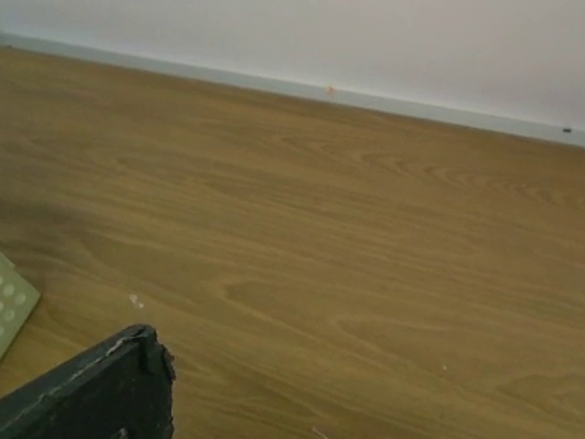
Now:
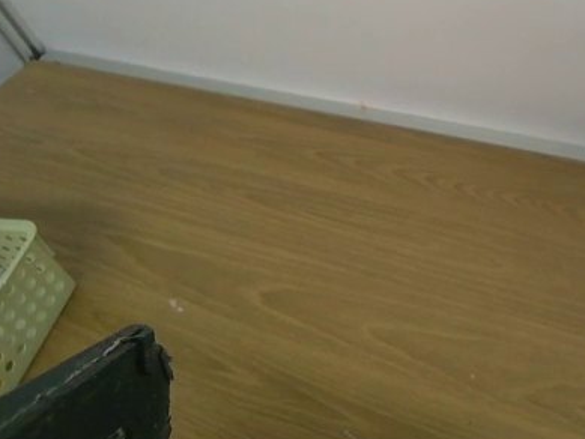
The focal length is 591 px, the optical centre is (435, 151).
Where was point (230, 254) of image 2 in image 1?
[193, 246]
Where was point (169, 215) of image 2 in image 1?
[128, 207]
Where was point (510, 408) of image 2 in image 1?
[483, 399]
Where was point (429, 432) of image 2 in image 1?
[400, 426]
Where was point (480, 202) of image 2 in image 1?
[452, 187]
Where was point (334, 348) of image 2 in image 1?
[302, 341]
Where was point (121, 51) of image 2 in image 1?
[76, 35]
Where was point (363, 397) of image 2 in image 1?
[331, 392]
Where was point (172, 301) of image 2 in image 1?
[132, 297]
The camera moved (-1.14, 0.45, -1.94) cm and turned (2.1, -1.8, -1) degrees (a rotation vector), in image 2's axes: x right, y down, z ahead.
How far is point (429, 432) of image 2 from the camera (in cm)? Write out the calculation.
Match in image 1: (400, 426)
Lens distortion: small
Corrected for the turn = (400, 426) rotated by (-2.1, 1.8, 1) degrees = (413, 452)
Disparity in y = 452 - 432 = 20 px
Pixels from centre = 452 - 151 = 301 px
Depth = (focal length × move down - pixels from centre × move ahead) / disparity = (591 × 0.45 - 301 × (-1.94)) / 20 = (265.95 - (-583.94)) / 20 = 849.89 / 20 = 42.5 cm
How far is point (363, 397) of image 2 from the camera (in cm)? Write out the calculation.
Match in image 1: (331, 392)
Lens distortion: small
Corrected for the turn = (331, 392) rotated by (-2.1, 1.8, 1) degrees = (344, 415)
Disparity in x = 344 - 363 = -19 px
Pixels from centre = 344 - 435 = -91 px
Depth = (focal length × move right - pixels from centre × move ahead) / disparity = (591 × (-1.14) - (-91) × (-1.94)) / (-19) = (-673.74 - 176.54) / (-19) = -850.28 / (-19) = 44.8 cm
